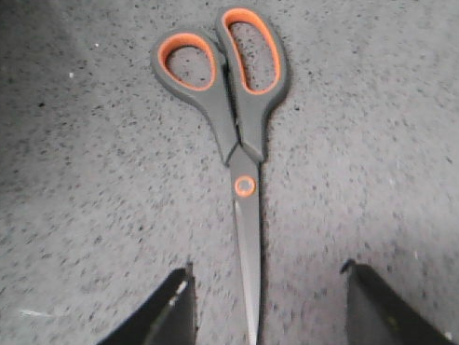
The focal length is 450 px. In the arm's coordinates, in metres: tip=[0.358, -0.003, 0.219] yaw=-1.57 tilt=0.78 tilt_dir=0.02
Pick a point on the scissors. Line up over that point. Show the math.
Scissors: at (238, 128)
Going straight down, the gripper lands at: (280, 336)
Offset right in the picture ≈ -0.019 m
Offset up in the picture ≈ 0.111 m
Picture right, in the arm's axes = (cos(yaw), sin(yaw)) = (cos(-1.57), sin(-1.57)) = (0.001, -1.000)
Picture up, in the arm's axes = (-sin(yaw), cos(yaw)) = (1.000, 0.001)
Move = offset right × picture right + offset up × picture up = -0.019 × (0.001, -1.000) + 0.111 × (1.000, 0.001) = (0.111, 0.019) m
Goal = tip + move = (0.358, -0.003) + (0.111, 0.019) = (0.469, 0.016) m
Distance to move = √(0.111² + 0.019²) = 0.113 m
Lined up before the move (within 0.02 m)? 0.113 ≥ 0.02, so no
